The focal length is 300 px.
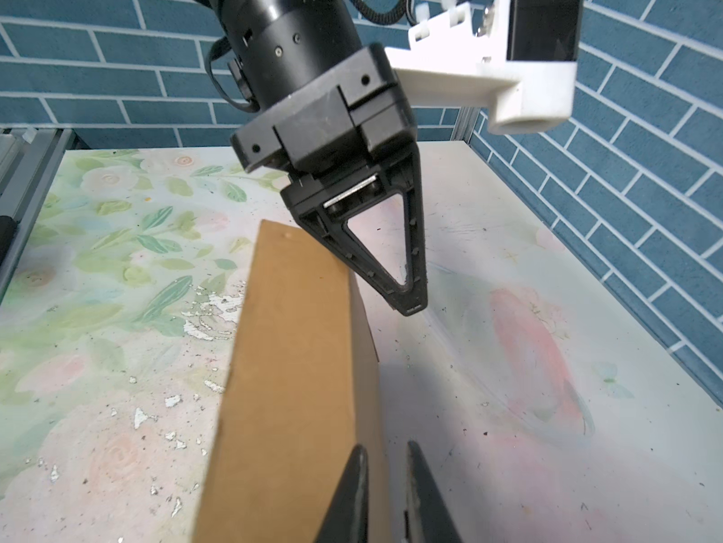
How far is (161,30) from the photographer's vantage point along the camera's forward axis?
1.538 feet

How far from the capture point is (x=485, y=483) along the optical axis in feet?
0.836

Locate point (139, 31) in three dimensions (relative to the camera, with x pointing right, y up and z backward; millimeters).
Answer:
(-307, 312, -464)

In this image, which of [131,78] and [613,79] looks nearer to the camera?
[613,79]

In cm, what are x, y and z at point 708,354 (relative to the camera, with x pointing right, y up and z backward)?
(45.1, -10.0, -36.1)

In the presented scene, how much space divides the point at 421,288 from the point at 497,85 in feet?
0.310

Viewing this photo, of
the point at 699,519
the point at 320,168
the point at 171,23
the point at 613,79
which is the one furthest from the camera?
the point at 171,23

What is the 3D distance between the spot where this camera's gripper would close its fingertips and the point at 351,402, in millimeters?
30

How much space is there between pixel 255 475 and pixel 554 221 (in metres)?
0.612

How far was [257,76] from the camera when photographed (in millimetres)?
134

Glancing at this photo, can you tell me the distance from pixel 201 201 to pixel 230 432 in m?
0.404

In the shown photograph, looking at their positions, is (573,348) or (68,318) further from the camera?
(573,348)

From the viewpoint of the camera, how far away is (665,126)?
0.377 metres

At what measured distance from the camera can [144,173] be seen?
472 millimetres

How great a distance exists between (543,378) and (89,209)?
58.3 centimetres

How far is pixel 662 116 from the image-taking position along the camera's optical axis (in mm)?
378

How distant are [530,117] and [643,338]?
423 mm

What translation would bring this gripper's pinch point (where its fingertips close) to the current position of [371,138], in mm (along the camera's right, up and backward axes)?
(-1, 100, -23)

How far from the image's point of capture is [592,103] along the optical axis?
1.502 feet

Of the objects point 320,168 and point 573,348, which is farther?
point 573,348

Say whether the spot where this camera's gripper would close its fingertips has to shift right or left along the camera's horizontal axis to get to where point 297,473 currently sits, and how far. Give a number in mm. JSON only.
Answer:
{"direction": "left", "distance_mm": 27}

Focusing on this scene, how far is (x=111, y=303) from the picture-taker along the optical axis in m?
0.329

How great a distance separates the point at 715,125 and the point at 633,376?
29.0 centimetres

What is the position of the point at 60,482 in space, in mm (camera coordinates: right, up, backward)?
(-218, -143, -231)

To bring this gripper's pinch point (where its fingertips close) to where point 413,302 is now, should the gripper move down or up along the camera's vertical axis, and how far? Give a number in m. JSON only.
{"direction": "up", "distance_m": 0.038}

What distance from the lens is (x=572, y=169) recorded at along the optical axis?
0.502 meters

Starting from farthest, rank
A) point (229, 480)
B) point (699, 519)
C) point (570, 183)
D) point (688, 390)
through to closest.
1. point (570, 183)
2. point (688, 390)
3. point (699, 519)
4. point (229, 480)
